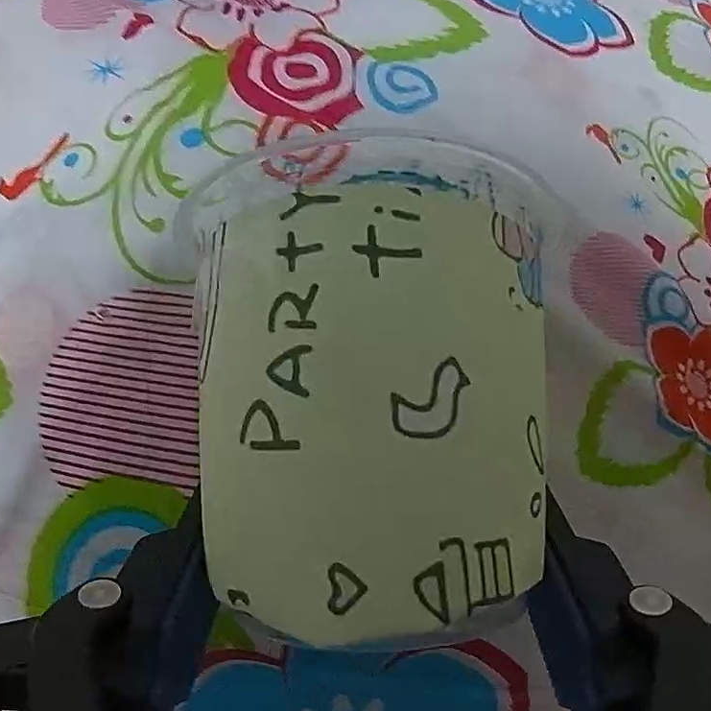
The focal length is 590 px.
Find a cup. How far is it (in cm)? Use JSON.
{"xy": [370, 276], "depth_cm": 8.2}
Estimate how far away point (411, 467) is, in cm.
7.6
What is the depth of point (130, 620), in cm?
7.3
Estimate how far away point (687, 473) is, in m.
0.15
